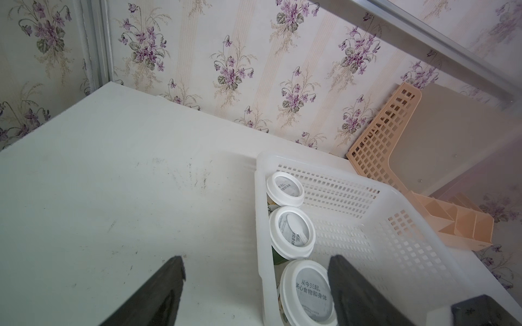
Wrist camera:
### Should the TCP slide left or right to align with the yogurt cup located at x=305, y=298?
The yogurt cup located at x=305, y=298 lies to the gripper's right.

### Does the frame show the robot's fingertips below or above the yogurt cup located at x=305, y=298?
In the frame, the robot's fingertips are above the yogurt cup located at x=305, y=298.

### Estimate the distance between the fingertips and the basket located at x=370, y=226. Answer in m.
From the end effector fingertips to the basket located at x=370, y=226 it is 0.426 m.

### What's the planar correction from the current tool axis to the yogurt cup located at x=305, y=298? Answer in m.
To center the yogurt cup located at x=305, y=298 on the tool axis, the gripper moves 0.055 m to the right and 0.139 m down.

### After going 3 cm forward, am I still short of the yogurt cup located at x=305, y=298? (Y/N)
Y

